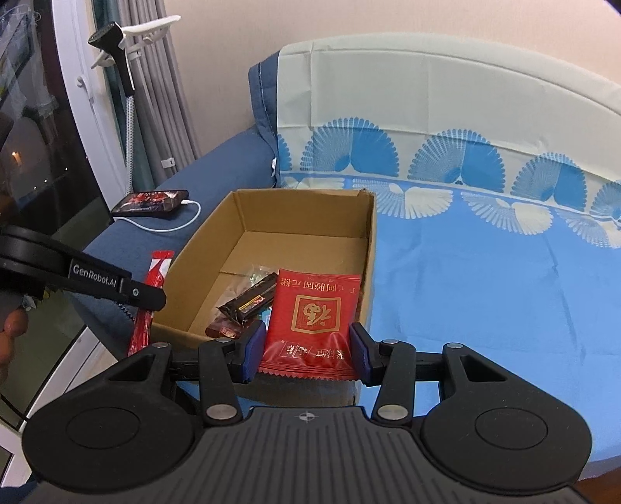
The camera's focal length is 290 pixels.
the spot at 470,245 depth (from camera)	54 centimetres
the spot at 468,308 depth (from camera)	43 centimetres
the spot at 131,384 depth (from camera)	6 centimetres
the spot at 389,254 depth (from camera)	56 centimetres
